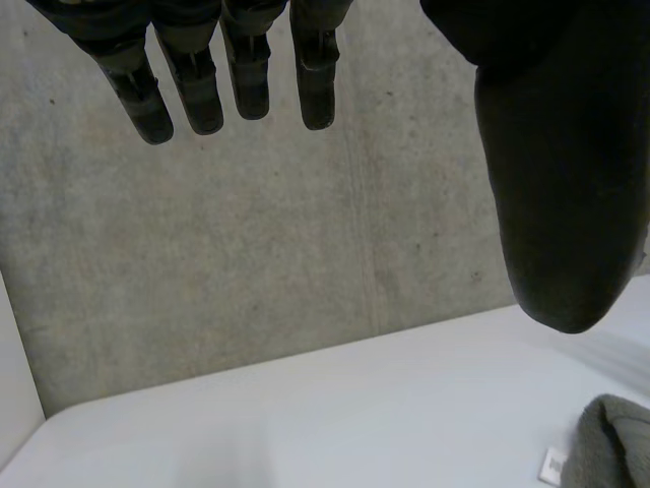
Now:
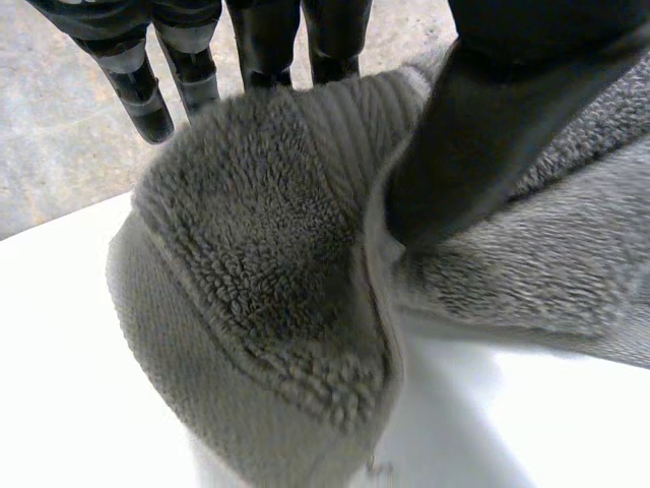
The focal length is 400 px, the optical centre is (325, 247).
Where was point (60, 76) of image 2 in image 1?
[159, 280]
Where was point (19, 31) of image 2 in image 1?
[140, 244]
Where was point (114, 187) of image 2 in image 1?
[174, 373]
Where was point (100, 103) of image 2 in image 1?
[184, 303]
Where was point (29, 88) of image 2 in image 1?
[132, 286]
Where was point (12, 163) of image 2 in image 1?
[96, 343]
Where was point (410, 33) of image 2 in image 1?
[458, 274]
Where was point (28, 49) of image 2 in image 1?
[142, 258]
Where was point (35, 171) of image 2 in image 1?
[112, 351]
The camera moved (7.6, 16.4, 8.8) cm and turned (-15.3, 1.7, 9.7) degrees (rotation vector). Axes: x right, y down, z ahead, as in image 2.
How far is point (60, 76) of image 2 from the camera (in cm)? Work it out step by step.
In image 1: (159, 280)
Lens distortion: small
With the camera's turn undone = (159, 280) rotated by (15.3, -1.7, -9.7) degrees = (143, 202)
Parallax in y = 202 - 76 = 126 px
Pixels from centre = 202 - 247 = -45 px
Depth = (focal length * move down - pixels from centre * move ahead) / parallax = (400 * 16.4 - (-45) * 8.8) / 126 = (6560 - (-396)) / 126 = 6956 / 126 = 55.2 cm
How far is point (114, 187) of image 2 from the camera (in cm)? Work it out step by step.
In image 1: (174, 373)
Lens distortion: small
With the camera's turn undone = (174, 373) rotated by (15.3, -1.7, -9.7) degrees = (182, 287)
Parallax in y = 287 - 187 = 100 px
Pixels from centre = 287 - 247 = 40 px
Depth = (focal length * move down - pixels from centre * move ahead) / parallax = (400 * 16.4 - 40 * 8.8) / 100 = (6560 - 352) / 100 = 6208 / 100 = 62.1 cm
